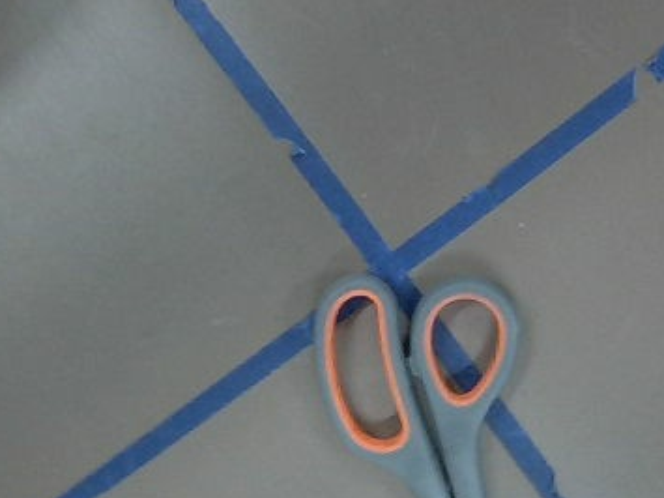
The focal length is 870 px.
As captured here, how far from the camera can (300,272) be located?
1.100ft

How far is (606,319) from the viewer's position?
32.5 centimetres

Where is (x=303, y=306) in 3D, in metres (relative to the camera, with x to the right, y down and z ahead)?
(-0.011, 0.022, 0.336)

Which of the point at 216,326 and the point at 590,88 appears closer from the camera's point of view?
the point at 590,88

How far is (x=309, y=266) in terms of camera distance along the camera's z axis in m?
0.335

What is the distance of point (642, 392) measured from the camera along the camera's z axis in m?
0.325

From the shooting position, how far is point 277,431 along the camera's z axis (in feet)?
1.120

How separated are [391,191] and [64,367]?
0.482 feet

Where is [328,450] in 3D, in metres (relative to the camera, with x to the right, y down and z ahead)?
(-0.002, 0.080, 0.340)

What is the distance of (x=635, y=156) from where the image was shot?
0.319m

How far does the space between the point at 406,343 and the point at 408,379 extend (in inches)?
0.56

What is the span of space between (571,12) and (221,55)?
0.129 metres

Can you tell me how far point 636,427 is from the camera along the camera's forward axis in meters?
0.327

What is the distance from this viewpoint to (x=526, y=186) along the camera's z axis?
1.062 feet

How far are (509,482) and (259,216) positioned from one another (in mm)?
142

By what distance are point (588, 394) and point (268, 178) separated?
5.80 inches

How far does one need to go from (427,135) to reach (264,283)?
3.28 inches

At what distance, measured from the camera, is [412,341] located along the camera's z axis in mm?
325

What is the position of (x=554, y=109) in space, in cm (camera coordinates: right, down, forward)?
(8.2, -5.1, 32.0)
